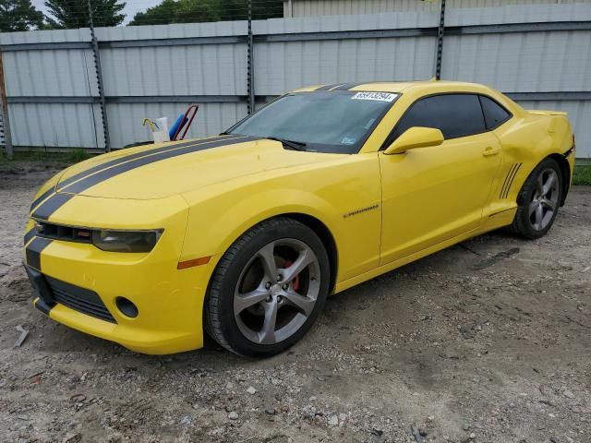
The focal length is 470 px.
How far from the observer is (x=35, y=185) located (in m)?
7.01

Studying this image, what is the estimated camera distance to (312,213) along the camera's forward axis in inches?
101

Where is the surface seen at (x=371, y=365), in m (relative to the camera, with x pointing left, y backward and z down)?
(-0.41, -2.52, 0.77)

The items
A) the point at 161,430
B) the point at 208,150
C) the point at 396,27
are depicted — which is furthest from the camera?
the point at 396,27

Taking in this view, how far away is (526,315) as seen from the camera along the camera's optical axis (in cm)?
305

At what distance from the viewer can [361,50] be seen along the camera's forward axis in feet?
25.4

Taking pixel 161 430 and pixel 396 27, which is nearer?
pixel 161 430

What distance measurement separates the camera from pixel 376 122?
3084 mm

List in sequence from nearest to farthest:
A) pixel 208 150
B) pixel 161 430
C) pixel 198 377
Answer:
1. pixel 161 430
2. pixel 198 377
3. pixel 208 150

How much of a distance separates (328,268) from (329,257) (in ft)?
0.30

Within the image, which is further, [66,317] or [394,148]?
[394,148]

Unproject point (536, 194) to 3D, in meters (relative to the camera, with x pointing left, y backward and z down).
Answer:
(-2.23, -4.39, -0.25)

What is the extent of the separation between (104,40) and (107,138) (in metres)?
1.77

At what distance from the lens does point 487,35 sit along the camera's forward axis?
737 centimetres

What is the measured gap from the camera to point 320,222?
8.64ft

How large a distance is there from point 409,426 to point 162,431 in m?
1.08

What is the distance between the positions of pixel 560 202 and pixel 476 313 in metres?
2.38

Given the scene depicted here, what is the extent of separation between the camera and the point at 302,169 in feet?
8.54

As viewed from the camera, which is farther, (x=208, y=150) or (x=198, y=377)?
(x=208, y=150)

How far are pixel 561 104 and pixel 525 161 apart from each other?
13.8 ft

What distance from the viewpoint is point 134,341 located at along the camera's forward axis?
219 cm

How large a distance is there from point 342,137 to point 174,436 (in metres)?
1.96

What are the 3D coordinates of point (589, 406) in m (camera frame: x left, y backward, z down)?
(-1.35, -2.18, 0.85)
